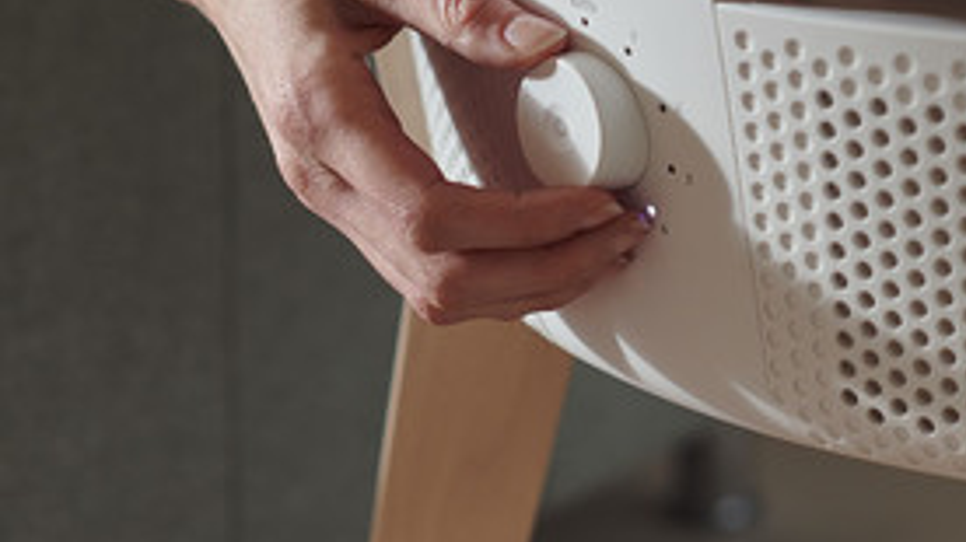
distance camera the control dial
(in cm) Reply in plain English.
Somewhere near 115.8 centimeters.
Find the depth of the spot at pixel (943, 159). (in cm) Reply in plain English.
It's about 110.6 centimeters away.
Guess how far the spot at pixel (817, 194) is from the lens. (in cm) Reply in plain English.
Roughly 113.6 centimeters.
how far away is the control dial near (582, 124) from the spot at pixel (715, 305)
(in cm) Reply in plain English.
Close to 7.2 centimeters.
